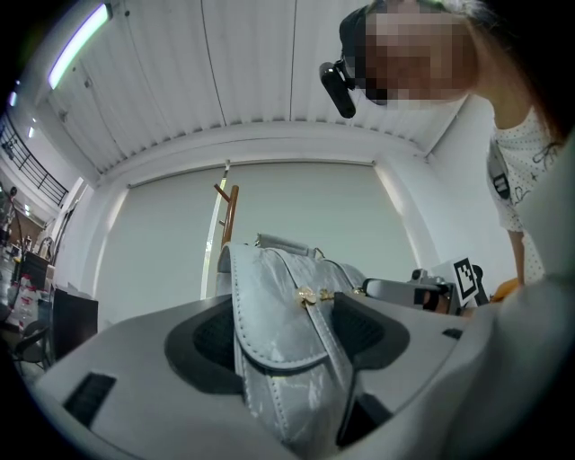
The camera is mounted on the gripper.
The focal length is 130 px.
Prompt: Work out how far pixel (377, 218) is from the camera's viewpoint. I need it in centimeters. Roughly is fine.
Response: 110 cm

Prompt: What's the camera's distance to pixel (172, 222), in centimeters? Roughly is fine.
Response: 103 cm

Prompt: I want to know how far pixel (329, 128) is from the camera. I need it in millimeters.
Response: 1272 mm

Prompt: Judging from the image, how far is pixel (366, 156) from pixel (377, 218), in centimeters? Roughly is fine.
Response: 85 cm

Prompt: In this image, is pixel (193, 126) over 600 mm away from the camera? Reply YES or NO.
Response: YES

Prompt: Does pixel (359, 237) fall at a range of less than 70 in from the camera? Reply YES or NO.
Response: YES

